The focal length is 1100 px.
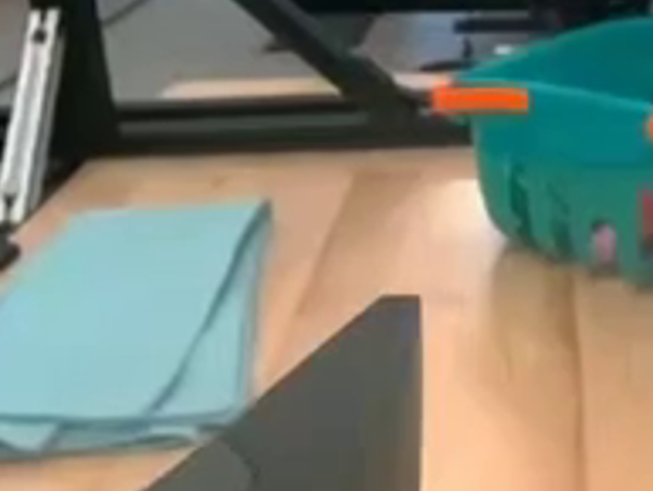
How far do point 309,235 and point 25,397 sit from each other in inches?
7.87

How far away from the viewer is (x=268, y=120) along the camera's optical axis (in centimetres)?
79.2

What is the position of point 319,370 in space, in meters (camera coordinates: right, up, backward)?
(0.000, -0.010, -0.089)

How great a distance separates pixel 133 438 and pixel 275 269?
161 millimetres

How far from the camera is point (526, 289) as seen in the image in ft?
1.787

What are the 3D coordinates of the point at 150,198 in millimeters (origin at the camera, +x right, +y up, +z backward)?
(-110, 32, -722)

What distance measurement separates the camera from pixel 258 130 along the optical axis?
0.773 meters

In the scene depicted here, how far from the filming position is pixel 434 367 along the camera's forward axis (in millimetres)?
490

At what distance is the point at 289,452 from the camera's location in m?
0.074

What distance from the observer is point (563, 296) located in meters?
0.536

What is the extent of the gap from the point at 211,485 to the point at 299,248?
55.4 cm

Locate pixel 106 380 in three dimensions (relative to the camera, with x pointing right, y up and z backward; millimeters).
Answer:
(-93, -57, -497)

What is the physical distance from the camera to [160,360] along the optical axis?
50.6 cm

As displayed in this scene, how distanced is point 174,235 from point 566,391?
259 mm

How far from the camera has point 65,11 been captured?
750mm

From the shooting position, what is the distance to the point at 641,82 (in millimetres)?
618
